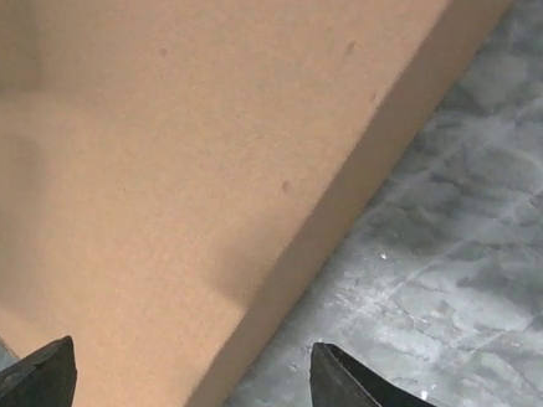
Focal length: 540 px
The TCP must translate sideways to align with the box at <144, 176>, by 18 mm left.
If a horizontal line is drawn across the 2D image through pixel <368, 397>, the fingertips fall above it.
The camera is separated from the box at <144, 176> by 183 mm.
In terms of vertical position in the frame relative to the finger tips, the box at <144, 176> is further up.
